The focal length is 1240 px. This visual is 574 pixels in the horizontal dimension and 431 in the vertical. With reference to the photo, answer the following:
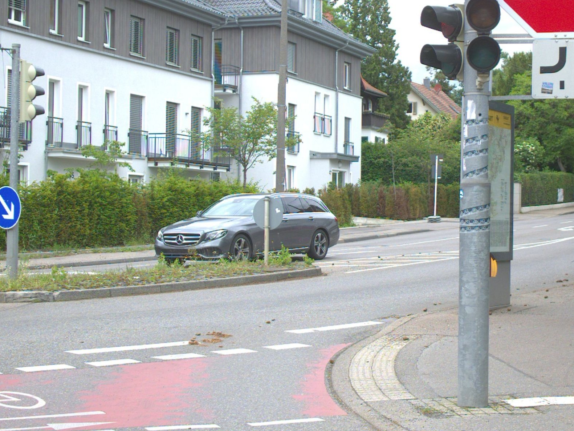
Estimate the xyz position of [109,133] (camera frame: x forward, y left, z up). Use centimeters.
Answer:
(4562, 650, 298)

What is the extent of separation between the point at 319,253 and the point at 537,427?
61.2 ft

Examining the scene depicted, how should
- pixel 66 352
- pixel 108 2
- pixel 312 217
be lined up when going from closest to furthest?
pixel 66 352 < pixel 312 217 < pixel 108 2

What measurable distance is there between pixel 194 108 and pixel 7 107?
1283cm

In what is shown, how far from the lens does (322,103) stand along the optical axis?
6298 cm

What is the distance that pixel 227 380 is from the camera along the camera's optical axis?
10.4 meters

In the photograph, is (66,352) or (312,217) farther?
(312,217)

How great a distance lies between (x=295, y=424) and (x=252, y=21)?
51896mm

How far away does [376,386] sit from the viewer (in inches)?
400

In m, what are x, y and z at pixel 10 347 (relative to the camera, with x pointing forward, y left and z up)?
(11.98, 2.66, -1.26)

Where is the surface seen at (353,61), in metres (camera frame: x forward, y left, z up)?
(67.37, -3.57, 8.30)

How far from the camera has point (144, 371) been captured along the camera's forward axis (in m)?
10.7

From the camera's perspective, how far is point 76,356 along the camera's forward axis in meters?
11.6

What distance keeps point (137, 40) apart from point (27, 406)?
3953 centimetres

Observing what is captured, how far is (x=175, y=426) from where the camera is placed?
8.28 meters

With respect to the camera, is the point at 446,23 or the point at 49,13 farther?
the point at 49,13

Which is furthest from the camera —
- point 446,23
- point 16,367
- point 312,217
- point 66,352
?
point 312,217

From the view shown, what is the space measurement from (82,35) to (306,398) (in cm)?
3609

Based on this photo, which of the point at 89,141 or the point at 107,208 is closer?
the point at 107,208

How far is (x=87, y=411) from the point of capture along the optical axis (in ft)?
28.9

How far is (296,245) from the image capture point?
25.8 meters

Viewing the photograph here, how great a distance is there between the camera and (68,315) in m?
15.3

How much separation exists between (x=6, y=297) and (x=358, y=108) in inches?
2055
